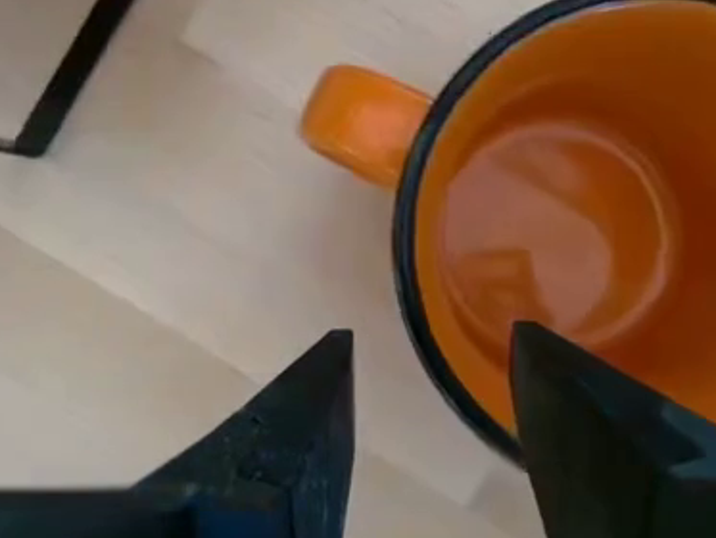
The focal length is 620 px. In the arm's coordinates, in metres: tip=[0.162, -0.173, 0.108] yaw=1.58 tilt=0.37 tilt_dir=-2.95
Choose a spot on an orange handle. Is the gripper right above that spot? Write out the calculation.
Orange handle: pixel (365, 112)
Spot straight below the gripper: (423, 310)
Offset right in the image ≈ -0.015 m
Offset up in the image ≈ 0.053 m
Image right, in the arm's axes = (cos(yaw), sin(yaw)) = (cos(1.58), sin(1.58)) = (-0.009, 1.000)
Image up, in the arm's axes = (-sin(yaw), cos(yaw)) = (-1.000, -0.009)
Move = offset right × image right + offset up × image up = -0.015 × (-0.009, 1.000) + 0.053 × (-1.000, -0.009) = (-0.053, -0.015) m
New position = tip + move = (0.162, -0.173) + (-0.053, -0.015) = (0.109, -0.188) m
Distance to move = √((-0.053)² + (-0.015)²) = 0.055 m
Lined up (within 0.02 m)? 0.055 ≥ 0.02, so no
